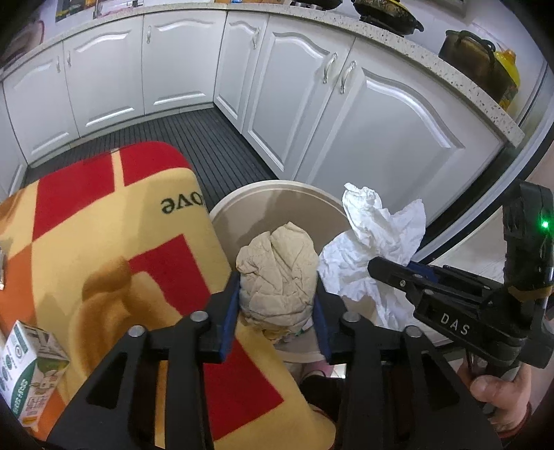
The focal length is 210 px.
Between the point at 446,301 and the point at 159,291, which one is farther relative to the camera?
the point at 159,291

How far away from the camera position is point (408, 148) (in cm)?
40.1

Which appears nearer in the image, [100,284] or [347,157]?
[100,284]

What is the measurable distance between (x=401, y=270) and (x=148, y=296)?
0.19m

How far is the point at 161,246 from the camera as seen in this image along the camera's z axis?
0.16 metres

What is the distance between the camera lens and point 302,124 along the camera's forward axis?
670 mm

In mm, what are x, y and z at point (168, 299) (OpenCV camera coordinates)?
(-79, 55, 139)

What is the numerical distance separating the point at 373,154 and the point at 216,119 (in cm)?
104.4

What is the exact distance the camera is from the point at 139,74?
764 mm

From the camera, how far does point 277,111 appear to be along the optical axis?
2.461ft

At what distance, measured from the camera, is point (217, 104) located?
3.789 feet

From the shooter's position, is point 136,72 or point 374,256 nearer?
point 374,256

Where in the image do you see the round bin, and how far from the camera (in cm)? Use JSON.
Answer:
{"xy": [277, 194], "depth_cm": 33.7}

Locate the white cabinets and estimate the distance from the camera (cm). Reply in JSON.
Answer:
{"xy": [180, 59], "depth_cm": 83.3}

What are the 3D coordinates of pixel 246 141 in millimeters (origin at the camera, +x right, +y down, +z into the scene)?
(-154, -467, 1105)

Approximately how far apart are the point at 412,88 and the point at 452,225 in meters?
0.31

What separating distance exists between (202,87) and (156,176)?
124.6cm

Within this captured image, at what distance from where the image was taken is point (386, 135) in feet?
1.43

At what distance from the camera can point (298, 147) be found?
2.412 ft
